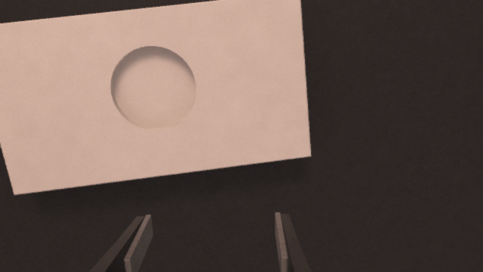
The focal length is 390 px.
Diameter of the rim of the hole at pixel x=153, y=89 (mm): 33
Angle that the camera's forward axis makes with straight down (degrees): 15
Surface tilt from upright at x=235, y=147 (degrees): 90
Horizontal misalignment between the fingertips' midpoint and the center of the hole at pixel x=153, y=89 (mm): 37
